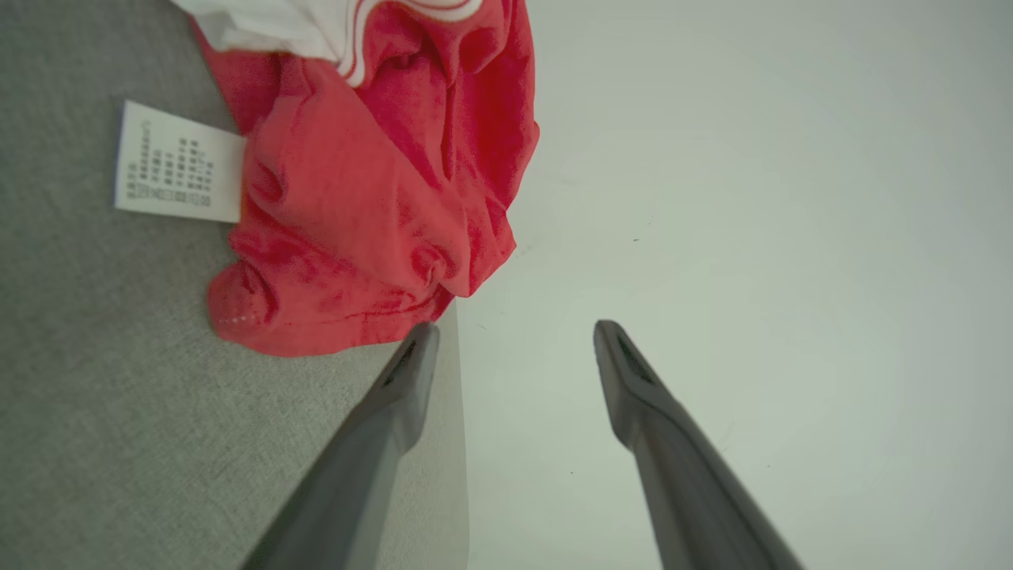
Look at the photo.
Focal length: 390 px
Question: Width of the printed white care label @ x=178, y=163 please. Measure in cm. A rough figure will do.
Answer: 3 centimetres

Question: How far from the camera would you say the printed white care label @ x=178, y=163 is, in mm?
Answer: 95 millimetres

